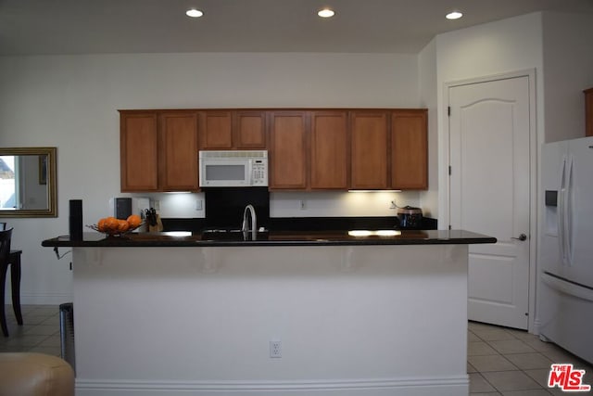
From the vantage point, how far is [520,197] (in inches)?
143

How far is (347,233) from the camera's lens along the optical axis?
2.50 meters

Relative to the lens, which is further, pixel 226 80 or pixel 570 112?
pixel 226 80

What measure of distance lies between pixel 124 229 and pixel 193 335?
2.52 ft

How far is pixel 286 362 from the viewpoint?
94.6 inches

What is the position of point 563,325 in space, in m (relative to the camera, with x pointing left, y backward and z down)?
(-2.10, -3.08, 1.00)

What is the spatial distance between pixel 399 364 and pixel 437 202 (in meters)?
2.10

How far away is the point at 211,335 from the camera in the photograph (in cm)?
241

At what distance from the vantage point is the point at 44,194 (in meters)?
4.66

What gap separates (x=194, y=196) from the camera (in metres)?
4.65

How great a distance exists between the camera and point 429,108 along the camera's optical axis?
4328mm

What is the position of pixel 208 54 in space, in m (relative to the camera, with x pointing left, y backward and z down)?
(1.03, -4.62, -1.69)

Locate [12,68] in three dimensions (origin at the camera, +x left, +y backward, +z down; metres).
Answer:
(3.38, -4.66, -1.54)

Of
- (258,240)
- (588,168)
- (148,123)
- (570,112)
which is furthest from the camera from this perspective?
(148,123)

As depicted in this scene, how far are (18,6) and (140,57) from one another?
1.38m

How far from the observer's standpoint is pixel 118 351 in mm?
2418

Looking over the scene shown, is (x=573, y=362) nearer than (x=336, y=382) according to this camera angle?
No

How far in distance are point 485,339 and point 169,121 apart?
3777mm

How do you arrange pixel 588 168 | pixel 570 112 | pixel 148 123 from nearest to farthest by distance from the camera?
pixel 588 168 < pixel 570 112 < pixel 148 123

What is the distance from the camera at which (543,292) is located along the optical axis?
337 cm

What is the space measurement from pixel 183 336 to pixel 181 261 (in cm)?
46

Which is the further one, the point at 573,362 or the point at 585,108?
the point at 585,108

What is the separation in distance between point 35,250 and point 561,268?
5.44 meters
